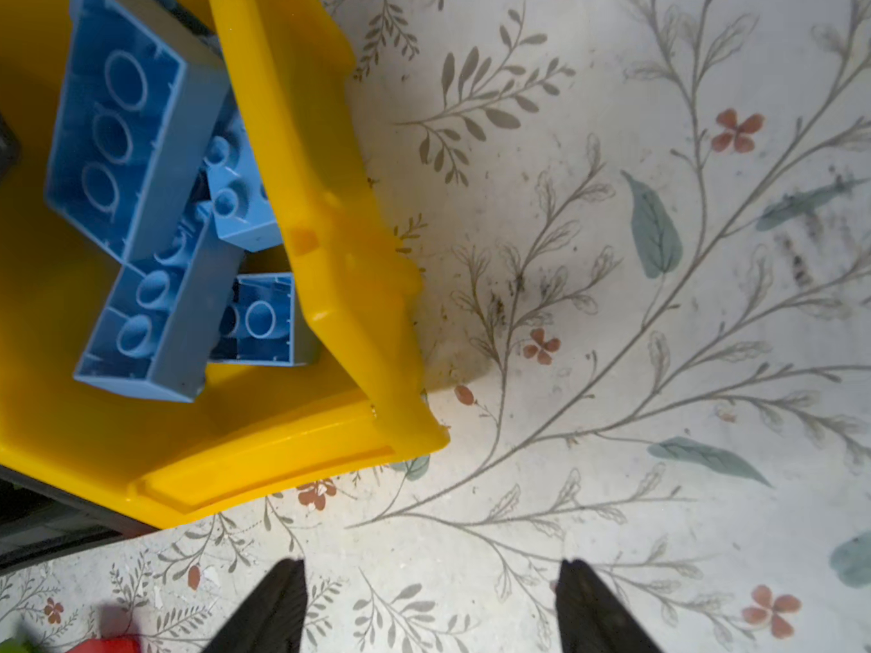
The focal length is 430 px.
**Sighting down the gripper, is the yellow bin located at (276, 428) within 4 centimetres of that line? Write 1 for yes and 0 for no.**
0

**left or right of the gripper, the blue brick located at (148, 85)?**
left

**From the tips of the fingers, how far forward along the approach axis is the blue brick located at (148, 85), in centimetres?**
7.6 centimetres

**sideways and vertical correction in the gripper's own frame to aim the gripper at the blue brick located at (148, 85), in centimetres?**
left 8.3 centimetres and up 9.3 centimetres

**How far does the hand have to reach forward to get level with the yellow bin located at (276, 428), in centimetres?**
4.7 centimetres

